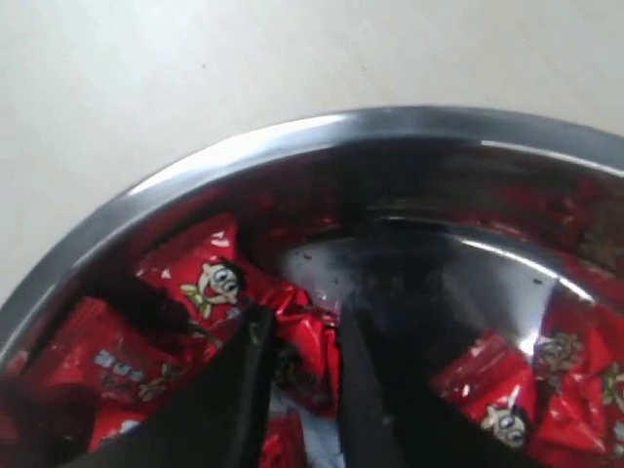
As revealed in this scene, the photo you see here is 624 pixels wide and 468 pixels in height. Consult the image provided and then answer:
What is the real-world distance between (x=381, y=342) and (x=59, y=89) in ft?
0.440

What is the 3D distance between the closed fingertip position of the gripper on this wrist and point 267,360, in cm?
2.4

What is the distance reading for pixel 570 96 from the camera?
13.3 cm

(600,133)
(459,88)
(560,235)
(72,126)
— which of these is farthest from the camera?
(72,126)

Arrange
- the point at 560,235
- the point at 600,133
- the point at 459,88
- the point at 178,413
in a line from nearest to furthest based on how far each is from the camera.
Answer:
1. the point at 178,413
2. the point at 600,133
3. the point at 560,235
4. the point at 459,88

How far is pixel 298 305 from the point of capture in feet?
0.431

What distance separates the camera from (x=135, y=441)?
0.064 m

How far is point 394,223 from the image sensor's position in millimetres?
133

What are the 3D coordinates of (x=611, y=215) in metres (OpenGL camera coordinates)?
(0.063, -0.001, -0.101)

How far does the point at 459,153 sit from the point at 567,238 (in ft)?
0.131

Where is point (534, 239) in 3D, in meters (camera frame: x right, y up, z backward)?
(0.057, -0.007, -0.123)

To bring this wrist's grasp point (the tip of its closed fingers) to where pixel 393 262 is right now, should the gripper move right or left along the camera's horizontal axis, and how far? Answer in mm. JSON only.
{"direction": "right", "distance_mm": 24}

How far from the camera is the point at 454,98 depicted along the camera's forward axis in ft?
0.453

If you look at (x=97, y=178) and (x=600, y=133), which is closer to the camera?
(x=600, y=133)

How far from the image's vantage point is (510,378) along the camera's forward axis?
0.118 meters

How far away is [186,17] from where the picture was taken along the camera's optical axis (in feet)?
0.506

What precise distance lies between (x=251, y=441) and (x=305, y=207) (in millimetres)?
61

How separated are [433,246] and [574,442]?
2.16 inches

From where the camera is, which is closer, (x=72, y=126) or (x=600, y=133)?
(x=600, y=133)

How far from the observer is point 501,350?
0.125 m

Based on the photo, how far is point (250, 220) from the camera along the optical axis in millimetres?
124

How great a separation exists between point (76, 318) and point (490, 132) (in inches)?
4.13

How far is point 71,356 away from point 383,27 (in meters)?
0.124

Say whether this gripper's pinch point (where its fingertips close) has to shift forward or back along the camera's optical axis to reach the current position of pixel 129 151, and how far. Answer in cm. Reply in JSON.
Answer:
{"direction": "forward", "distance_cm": 3.4}

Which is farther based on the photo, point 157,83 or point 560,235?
point 157,83

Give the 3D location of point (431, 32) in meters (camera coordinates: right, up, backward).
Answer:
(0.035, 0.052, -0.140)

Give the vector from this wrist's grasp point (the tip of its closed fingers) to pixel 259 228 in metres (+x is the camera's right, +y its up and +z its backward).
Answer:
(-0.013, 0.028, -0.008)
